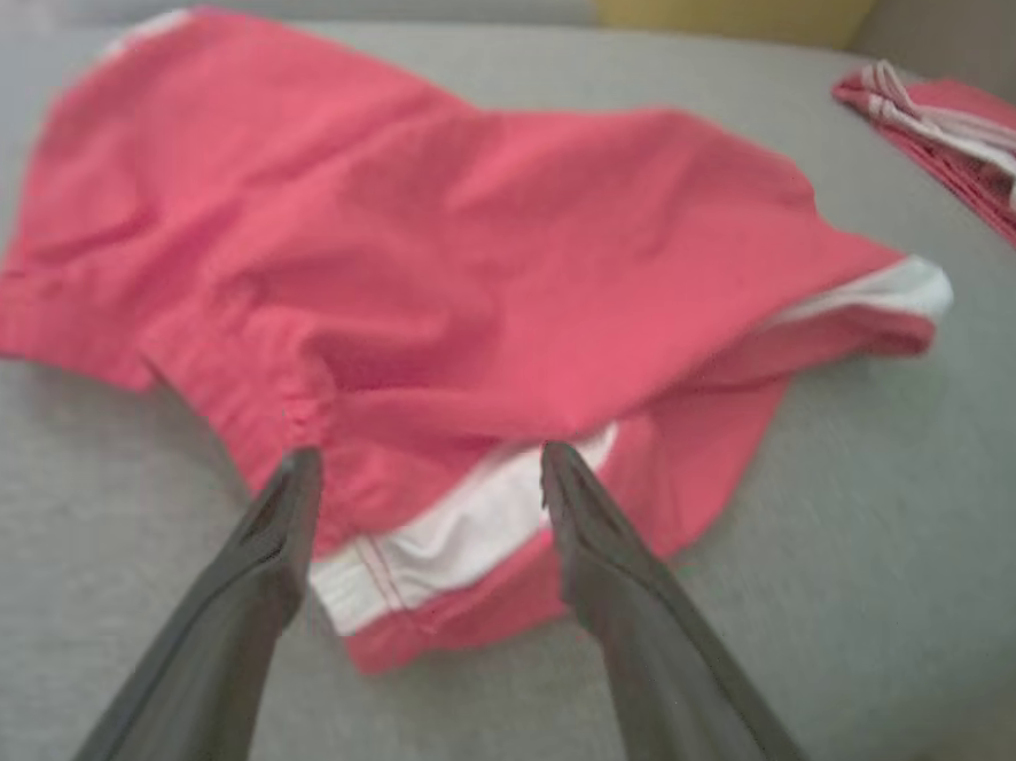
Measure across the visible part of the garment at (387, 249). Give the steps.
Physical size ≈ 27.6 cm
Edges: (134, 37), (711, 520)
Apparent size = √((711 - 134)² + (520 - 37)²) = 752 px
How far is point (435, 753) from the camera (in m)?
0.15
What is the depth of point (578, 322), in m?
0.20
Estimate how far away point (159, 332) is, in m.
0.13
